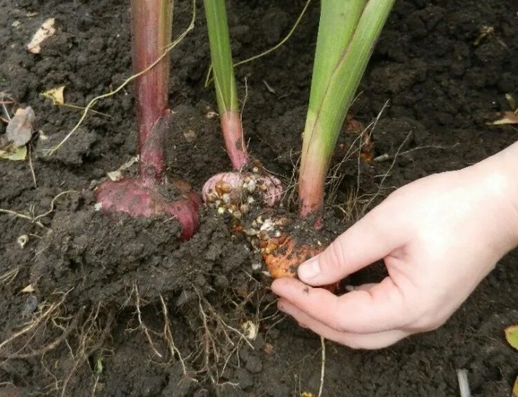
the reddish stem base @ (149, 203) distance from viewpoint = 42.6 cm.
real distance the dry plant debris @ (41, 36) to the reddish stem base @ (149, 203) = 16.5 cm.
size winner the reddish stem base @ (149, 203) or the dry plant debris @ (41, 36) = The reddish stem base.
